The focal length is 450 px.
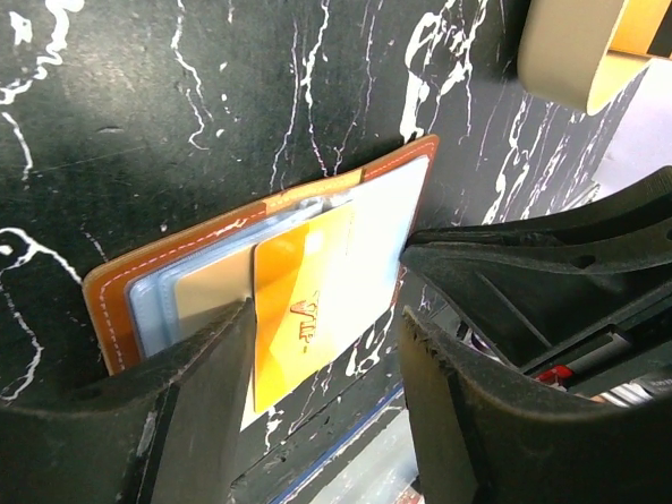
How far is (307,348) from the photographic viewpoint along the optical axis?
19.3 centimetres

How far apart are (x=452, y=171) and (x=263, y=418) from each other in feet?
0.533

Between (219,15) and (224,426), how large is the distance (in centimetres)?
9.9

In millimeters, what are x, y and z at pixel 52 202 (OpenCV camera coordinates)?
(-60, -11, 93)

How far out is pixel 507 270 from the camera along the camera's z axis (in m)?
0.202

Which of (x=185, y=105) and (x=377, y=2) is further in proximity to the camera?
(x=377, y=2)

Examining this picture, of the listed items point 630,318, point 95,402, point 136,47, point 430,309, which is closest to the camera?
point 95,402

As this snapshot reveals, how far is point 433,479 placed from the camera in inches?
3.84

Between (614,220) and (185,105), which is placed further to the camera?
(614,220)

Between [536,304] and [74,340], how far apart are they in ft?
0.604

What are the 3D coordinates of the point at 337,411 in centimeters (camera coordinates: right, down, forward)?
(0.1, 10.7, 29.7)

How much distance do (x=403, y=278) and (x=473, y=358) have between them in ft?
0.560

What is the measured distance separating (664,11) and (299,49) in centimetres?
26.1

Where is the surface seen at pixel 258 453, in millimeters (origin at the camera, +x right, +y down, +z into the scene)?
(-41, 107, 233)

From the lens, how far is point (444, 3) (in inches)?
6.48

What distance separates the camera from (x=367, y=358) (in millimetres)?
288

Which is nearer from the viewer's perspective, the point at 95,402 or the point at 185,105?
the point at 95,402

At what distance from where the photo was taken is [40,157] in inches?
3.42

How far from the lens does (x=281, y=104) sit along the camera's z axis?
128mm

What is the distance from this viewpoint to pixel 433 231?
8.85 inches

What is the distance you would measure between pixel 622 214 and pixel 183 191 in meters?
0.179

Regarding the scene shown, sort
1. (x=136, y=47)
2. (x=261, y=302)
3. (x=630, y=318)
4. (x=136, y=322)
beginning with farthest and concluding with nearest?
(x=630, y=318) → (x=261, y=302) → (x=136, y=322) → (x=136, y=47)

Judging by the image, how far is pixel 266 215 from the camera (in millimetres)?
142
